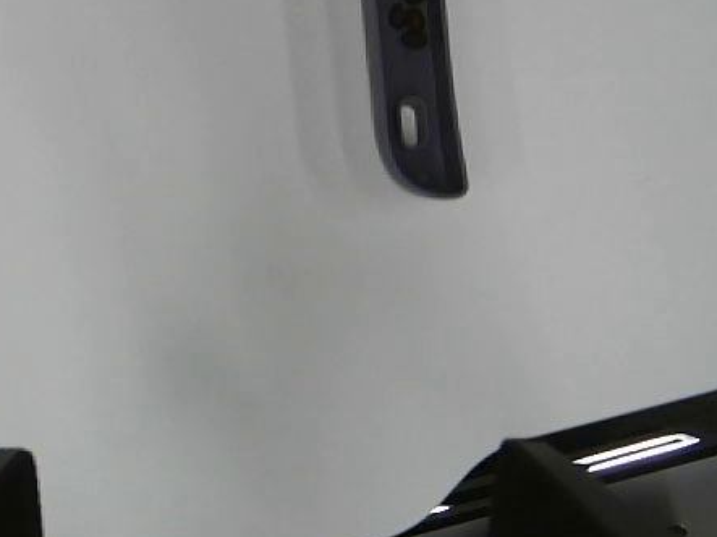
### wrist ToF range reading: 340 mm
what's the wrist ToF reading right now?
The wrist ToF sensor reads 340 mm.

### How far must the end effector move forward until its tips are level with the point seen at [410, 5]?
0.230 metres along the approach axis.

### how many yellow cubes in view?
none

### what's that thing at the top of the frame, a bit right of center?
end of a dark handle with a slot

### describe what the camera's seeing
A plain pale grey surface with the end of a dark slotted handle at the top, a glossy black edge with bright reflections at lower right, and dark gripper-like parts at the bottom.

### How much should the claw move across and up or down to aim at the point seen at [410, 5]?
0.061 metres to the right and 0.066 metres up in the gripper's frame.

